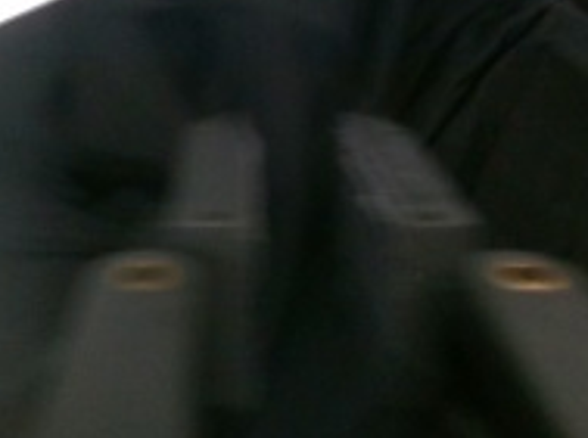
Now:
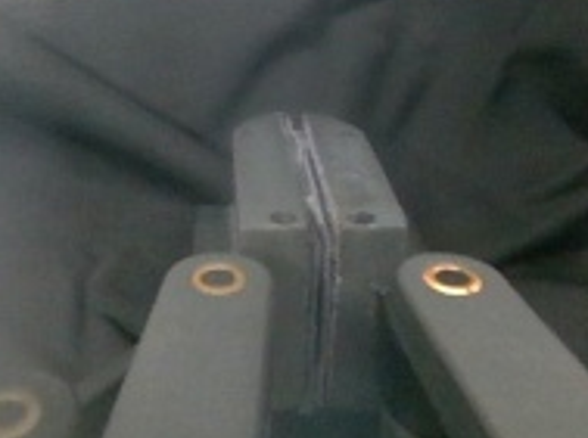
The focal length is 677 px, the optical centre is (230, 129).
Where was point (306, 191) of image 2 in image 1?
moved
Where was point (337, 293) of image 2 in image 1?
moved
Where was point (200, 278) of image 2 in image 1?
moved
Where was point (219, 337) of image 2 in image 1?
moved
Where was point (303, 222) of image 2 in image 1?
moved
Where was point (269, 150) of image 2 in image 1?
moved
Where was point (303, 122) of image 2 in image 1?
moved
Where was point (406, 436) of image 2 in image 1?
on the gripper
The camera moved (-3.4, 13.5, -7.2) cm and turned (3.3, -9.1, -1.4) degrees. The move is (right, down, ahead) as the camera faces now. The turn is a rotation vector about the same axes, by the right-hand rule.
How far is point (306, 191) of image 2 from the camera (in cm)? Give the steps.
In image 1: it moved, so can't triangulate
Estimated depth ≈ 8.8 cm
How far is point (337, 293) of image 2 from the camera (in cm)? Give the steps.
In image 1: it moved, so can't triangulate
Estimated depth ≈ 8.2 cm
